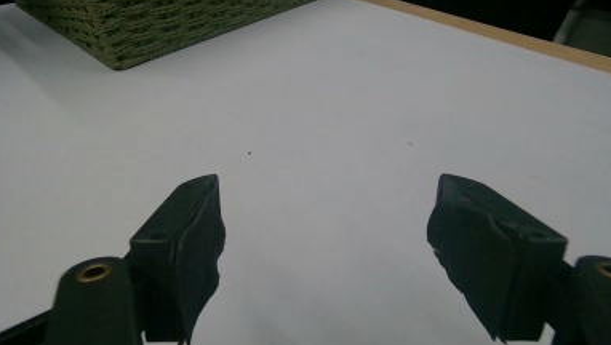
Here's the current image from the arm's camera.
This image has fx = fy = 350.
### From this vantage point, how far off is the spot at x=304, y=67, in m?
Roughly 0.322 m from the viewpoint.

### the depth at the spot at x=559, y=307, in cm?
6.8 cm, roughly.

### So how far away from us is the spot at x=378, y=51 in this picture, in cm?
Close to 35.0 cm.

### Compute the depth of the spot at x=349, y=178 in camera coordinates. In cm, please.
About 21.7 cm from the camera.

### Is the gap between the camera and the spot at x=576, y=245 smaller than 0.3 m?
Yes.

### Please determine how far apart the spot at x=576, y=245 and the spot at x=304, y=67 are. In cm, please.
Approximately 24.0 cm.

